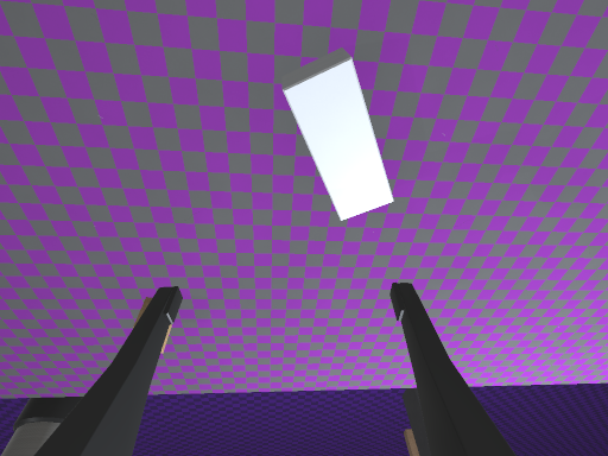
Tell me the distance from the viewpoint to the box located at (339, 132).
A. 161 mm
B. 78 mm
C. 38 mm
A
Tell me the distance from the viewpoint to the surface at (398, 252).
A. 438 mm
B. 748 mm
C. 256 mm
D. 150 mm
C
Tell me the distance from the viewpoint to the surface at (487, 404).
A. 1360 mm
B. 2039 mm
B
